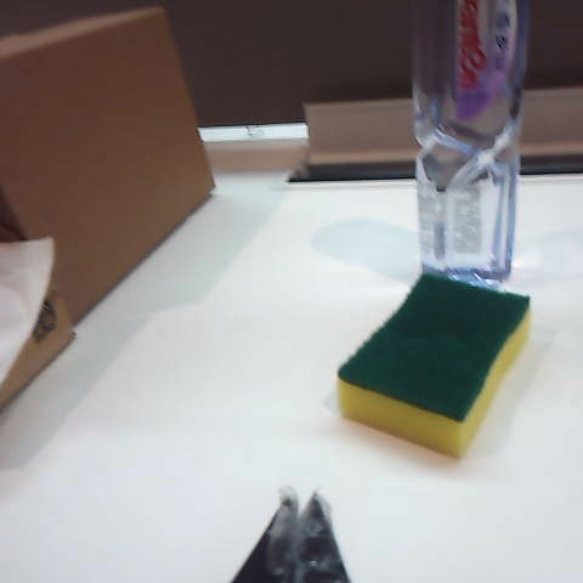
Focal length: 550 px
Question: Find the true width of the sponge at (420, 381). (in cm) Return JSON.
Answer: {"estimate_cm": 6.8}

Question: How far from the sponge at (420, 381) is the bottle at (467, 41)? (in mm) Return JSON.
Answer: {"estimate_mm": 171}

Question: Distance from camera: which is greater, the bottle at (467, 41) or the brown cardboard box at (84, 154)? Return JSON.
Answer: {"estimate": "brown cardboard box"}

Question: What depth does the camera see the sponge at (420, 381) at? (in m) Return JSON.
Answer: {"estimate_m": 0.268}

